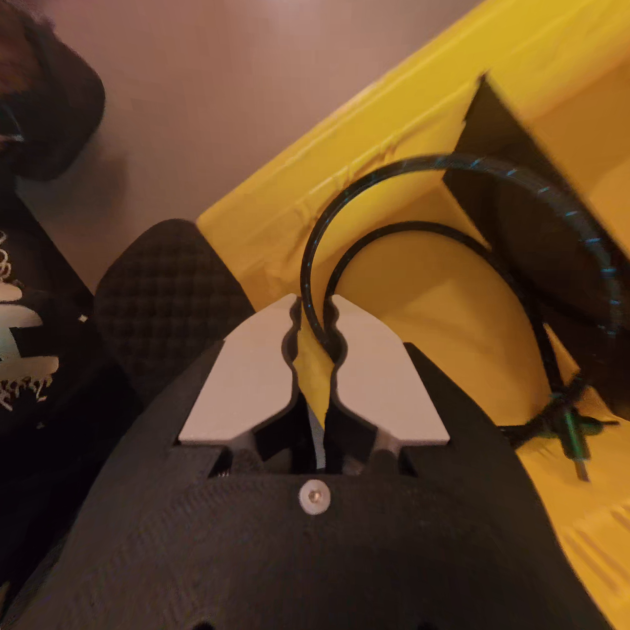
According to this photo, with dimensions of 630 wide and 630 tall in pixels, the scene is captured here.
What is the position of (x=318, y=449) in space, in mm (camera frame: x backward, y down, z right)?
(-198, 100, 2)

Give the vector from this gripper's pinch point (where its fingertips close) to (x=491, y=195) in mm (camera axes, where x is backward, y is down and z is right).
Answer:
(-4, -59, 100)

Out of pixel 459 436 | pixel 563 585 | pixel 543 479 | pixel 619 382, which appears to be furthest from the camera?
pixel 543 479

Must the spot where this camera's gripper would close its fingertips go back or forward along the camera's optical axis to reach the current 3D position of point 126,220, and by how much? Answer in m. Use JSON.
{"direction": "forward", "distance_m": 0.097}

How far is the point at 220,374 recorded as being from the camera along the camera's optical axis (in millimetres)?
82

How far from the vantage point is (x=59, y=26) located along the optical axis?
0.268 meters

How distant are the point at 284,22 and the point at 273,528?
1.097ft

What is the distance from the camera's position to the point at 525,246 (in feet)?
0.490

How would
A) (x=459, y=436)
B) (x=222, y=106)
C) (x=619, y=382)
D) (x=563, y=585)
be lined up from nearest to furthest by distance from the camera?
1. (x=563, y=585)
2. (x=459, y=436)
3. (x=619, y=382)
4. (x=222, y=106)

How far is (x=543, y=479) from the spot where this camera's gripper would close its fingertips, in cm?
17.7

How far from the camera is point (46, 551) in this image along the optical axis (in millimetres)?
212

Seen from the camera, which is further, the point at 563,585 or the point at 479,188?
the point at 479,188

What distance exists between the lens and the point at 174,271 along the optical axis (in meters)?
0.210

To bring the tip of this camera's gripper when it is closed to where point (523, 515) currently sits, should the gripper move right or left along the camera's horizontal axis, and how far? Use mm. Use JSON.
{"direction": "right", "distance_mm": 40}

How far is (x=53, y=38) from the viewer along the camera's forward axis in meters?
0.208

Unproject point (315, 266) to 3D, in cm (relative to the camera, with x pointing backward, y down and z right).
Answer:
(-20.0, -3.6, 0.0)

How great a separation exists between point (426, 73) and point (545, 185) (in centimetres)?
6.4

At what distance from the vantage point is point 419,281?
0.628 ft

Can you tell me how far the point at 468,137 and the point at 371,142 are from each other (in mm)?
69

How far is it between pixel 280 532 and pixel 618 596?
16.0 cm

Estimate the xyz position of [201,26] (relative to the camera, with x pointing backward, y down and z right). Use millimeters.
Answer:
(-238, -259, -102)

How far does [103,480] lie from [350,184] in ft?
0.453

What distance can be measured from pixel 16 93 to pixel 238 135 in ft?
0.464

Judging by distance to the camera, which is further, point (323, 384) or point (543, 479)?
point (543, 479)

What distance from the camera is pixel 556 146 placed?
17.8 cm

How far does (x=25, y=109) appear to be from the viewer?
0.606 ft

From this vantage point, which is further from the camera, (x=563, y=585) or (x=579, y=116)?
(x=579, y=116)
